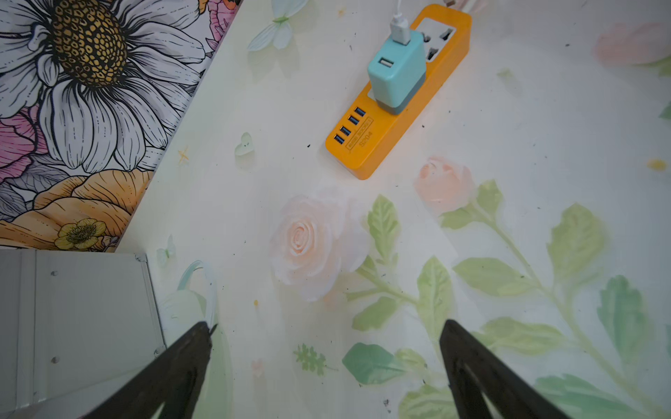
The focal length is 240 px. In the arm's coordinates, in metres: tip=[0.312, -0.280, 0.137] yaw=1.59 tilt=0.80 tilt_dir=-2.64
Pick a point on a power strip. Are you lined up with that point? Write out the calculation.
Power strip: pixel (367, 133)
Going straight down, the gripper lands at: (392, 293)
Offset right in the picture ≈ -0.010 m
Offset up in the picture ≈ 0.137 m
Picture right, in the arm's axes = (cos(yaw), sin(yaw)) = (cos(1.59), sin(1.59)) = (-0.019, 1.000)
Picture up, in the arm's axes = (-sin(yaw), cos(yaw)) = (-1.000, -0.019)
Move = offset right × picture right + offset up × picture up = -0.010 × (-0.019, 1.000) + 0.137 × (-1.000, -0.019) = (-0.137, -0.013) m
New position = tip + move = (0.312, -0.280) + (-0.137, -0.013) = (0.175, -0.293) m
Length of the move = √((-0.137)² + (-0.013)²) = 0.138 m
Lined up (within 0.02 m)? 0.138 ≥ 0.02, so no
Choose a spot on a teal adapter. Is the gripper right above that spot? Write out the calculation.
Teal adapter: pixel (397, 67)
Going straight down, the gripper lands at: (392, 293)
Offset right in the picture ≈ 0.027 m
Offset up in the picture ≈ 0.156 m
Picture right, in the arm's axes = (cos(yaw), sin(yaw)) = (cos(1.59), sin(1.59)) = (-0.019, 1.000)
Picture up, in the arm's axes = (-sin(yaw), cos(yaw)) = (-1.000, -0.019)
Move = offset right × picture right + offset up × picture up = 0.027 × (-0.019, 1.000) + 0.156 × (-1.000, -0.019) = (-0.157, 0.024) m
New position = tip + move = (0.312, -0.280) + (-0.157, 0.024) = (0.155, -0.256) m
Length of the move = √((-0.157)² + 0.024²) = 0.159 m
Lined up (within 0.02 m)? 0.159 ≥ 0.02, so no
